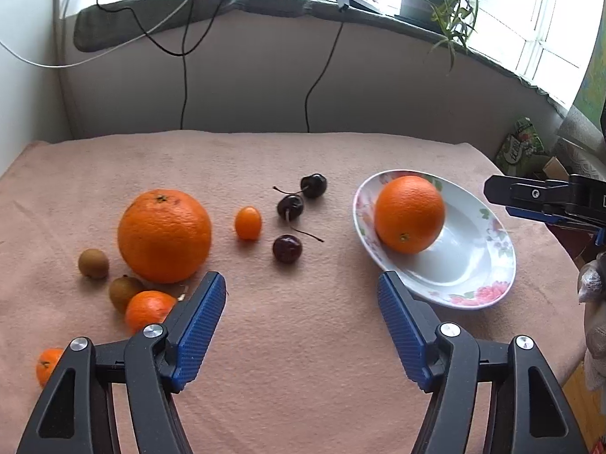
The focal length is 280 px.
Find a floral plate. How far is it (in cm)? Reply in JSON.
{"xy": [482, 292], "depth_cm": 19.2}
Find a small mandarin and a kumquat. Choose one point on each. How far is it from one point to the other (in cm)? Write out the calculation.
Small mandarin: at (149, 310), depth ≈ 13.4 cm
Kumquat: at (248, 222), depth ≈ 22.7 cm
Difference in the image plane ≈ 6.3 cm
Depth difference = 22.7 - 13.4 = 9.3 cm
Total distance = √(difference in the image plane² + depth difference²) = √(6.3² + 9.3²) = 11.2 cm
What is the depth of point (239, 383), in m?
0.142
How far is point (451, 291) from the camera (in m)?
0.200
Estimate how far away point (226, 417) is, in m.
0.123
